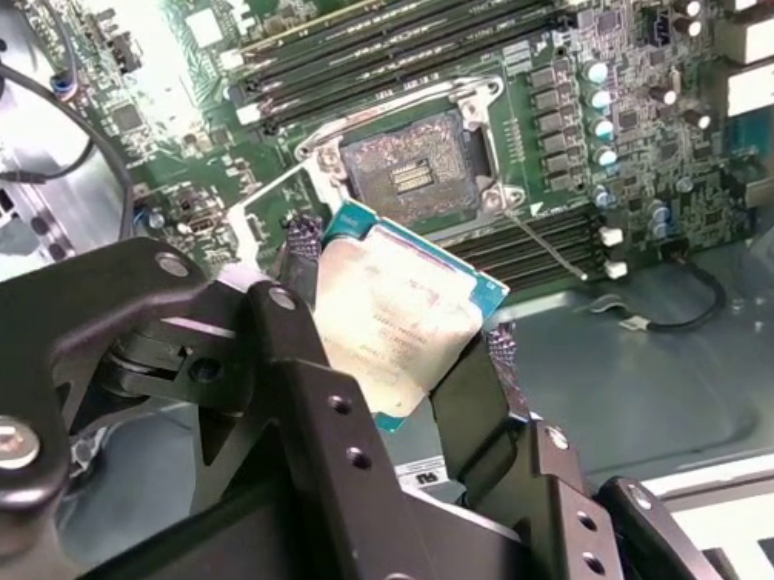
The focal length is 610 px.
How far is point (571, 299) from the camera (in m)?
0.340
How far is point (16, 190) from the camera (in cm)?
32.5
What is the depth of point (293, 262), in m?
0.131
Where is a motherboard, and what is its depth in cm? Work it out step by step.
Location: (494, 117)
Edge pixels: (110, 137), (770, 137)
Size in the image = 770 − 110 = 660 px
Real size ≈ 31.3 cm
Distance from the camera = focal length × real size ÷ size in the image = 610 × 31.3 ÷ 660 = 28.9 cm
